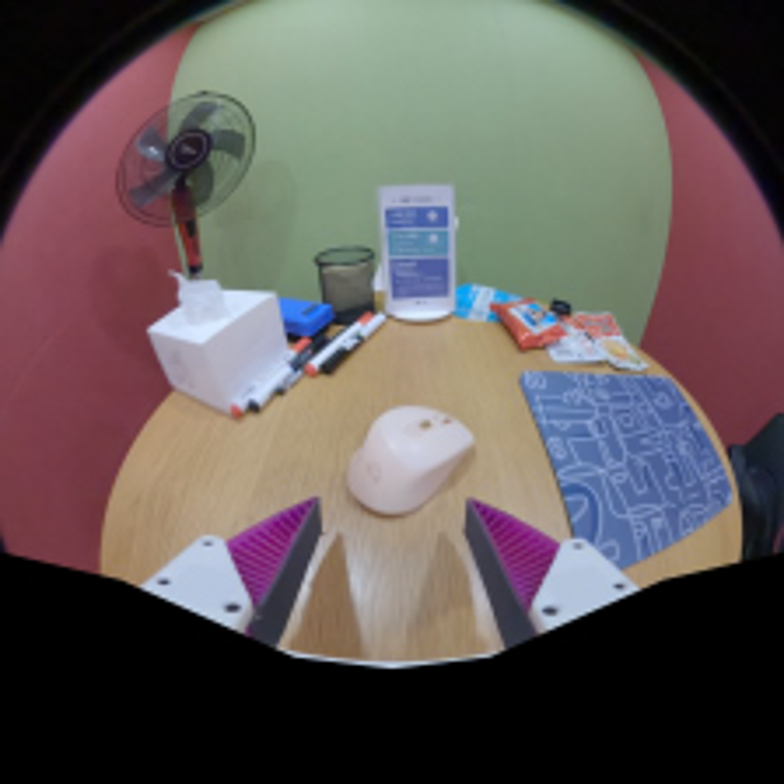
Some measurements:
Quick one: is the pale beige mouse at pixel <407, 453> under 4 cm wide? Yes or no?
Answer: no
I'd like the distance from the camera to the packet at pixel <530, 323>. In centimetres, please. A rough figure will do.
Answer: about 40 cm
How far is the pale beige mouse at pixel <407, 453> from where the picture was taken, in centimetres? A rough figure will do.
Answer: about 22 cm
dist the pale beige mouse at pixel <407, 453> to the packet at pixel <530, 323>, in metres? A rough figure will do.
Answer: about 0.29 m
